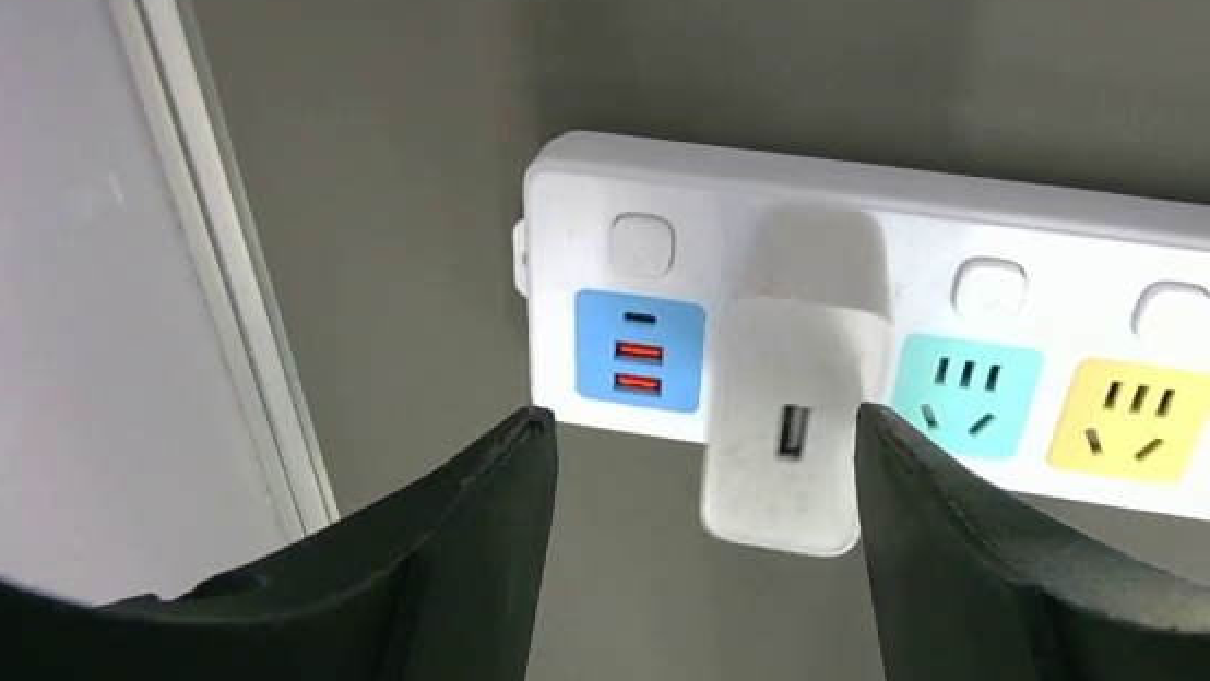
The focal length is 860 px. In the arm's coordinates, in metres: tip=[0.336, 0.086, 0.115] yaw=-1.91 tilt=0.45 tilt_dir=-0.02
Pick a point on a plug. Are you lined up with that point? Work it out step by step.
Plug: at (804, 332)
Spot straight below the gripper: (712, 394)
Error right in the image ~ 0.017 m
Error up in the image ~ 0.013 m
Image right, in the arm's axes = (cos(yaw), sin(yaw)) = (cos(-1.91), sin(-1.91)) = (-0.333, -0.943)
Image up, in the arm's axes = (-sin(yaw), cos(yaw)) = (0.943, -0.333)
Move = error right * image right + error up * image up = 0.017 * (-0.333, -0.943) + 0.013 * (0.943, -0.333) = (0.007, -0.020) m
Target = tip + move = (0.336, 0.086) + (0.007, -0.020) = (0.343, 0.066) m
Distance to move = sqrt(0.007**2 + (-0.020)**2) = 0.021 m
Lined up (within 0.02 m)? 0.021 >= 0.02, so no
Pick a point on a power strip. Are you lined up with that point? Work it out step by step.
Power strip: at (1110, 350)
Spot straight below the gripper: (712, 394)
Error right in the image ~ 0.087 m
Error up in the image ~ -0.015 m (measured parallel to the ground, though from here the point appears above the landing spot)
Image right, in the arm's axes = (cos(yaw), sin(yaw)) = (cos(-1.91), sin(-1.91)) = (-0.333, -0.943)
Image up, in the arm's axes = (-sin(yaw), cos(yaw)) = (0.943, -0.333)
Move = error right * image right + error up * image up = 0.087 * (-0.333, -0.943) + (-0.015) * (0.943, -0.333) = (-0.043, -0.077) m
Target = tip + move = (0.336, 0.086) + (-0.043, -0.077) = (0.293, 0.009) m
Distance to move = sqrt((-0.043)**2 + (-0.077)**2) = 0.088 m
Lined up (within 0.02 m)? 0.088 >= 0.02, so no
